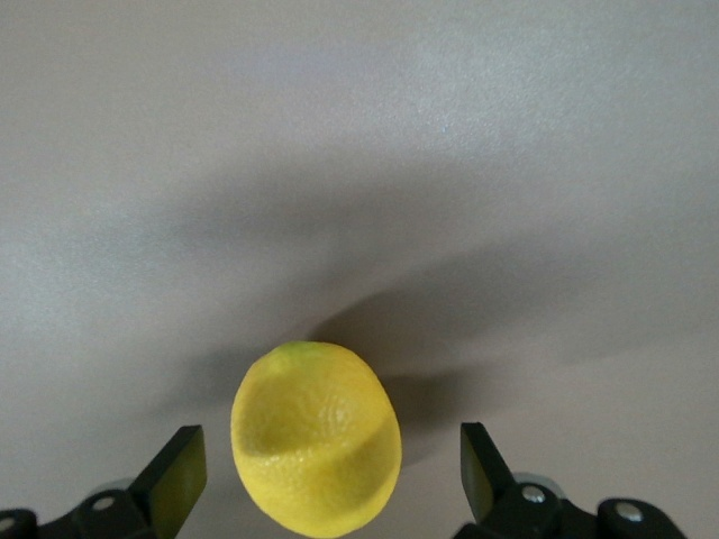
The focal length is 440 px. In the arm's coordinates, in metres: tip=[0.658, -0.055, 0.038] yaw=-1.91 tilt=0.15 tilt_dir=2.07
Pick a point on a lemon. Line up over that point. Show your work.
Lemon: pixel (316, 439)
Spot straight below the gripper: (333, 429)
Error right in the picture ≈ -0.004 m
Error up in the picture ≈ 0.004 m
Picture right, in the arm's axes = (cos(yaw), sin(yaw)) = (cos(-1.91), sin(-1.91)) = (-0.333, -0.943)
Picture up, in the arm's axes = (-sin(yaw), cos(yaw)) = (0.943, -0.333)
Move = error right × picture right + error up × picture up = -0.004 × (-0.333, -0.943) + 0.004 × (0.943, -0.333) = (0.005, 0.002) m
Goal = tip + move = (0.658, -0.055) + (0.005, 0.002) = (0.663, -0.053) m
Distance to move = √(0.005² + 0.002²) = 0.005 m
Lined up before moving (within 0.02 m)? 0.005 < 0.02, so yes
